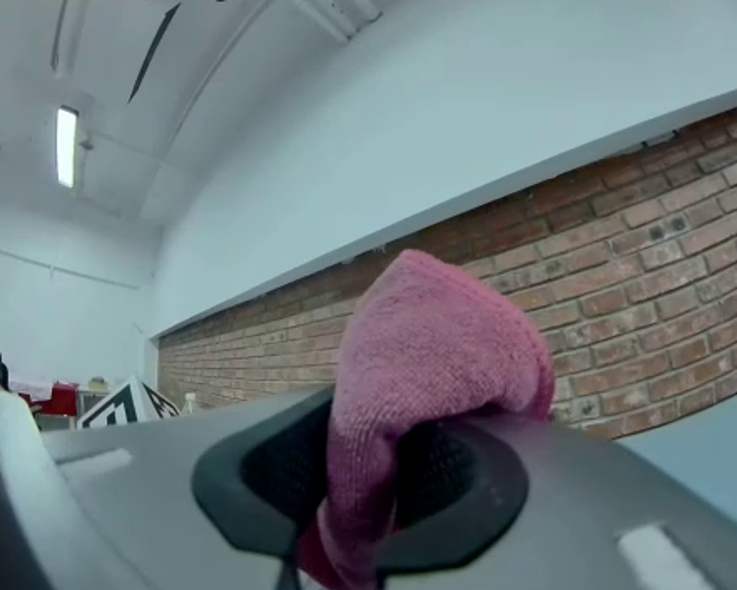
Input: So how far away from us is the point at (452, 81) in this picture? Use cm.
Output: 63.0 cm
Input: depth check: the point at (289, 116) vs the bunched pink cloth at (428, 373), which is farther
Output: the point at (289, 116)
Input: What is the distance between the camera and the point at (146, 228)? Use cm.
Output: 303.9 cm
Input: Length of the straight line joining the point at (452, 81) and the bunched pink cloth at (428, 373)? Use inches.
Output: 37.1 in
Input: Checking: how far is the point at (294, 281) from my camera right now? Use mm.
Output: 1161 mm
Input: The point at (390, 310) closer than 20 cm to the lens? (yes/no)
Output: yes
